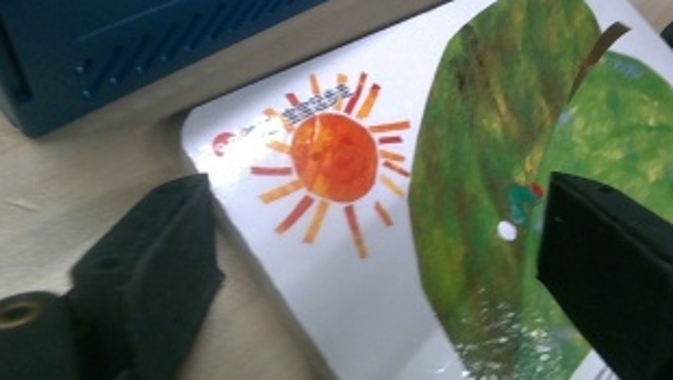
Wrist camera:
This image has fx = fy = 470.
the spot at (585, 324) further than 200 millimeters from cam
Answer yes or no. No.
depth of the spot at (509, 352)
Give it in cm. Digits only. 11.9
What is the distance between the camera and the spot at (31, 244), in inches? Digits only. 3.9
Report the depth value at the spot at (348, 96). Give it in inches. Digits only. 5.0
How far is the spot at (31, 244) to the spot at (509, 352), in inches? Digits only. 4.4
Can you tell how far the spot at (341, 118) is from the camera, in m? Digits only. 0.125
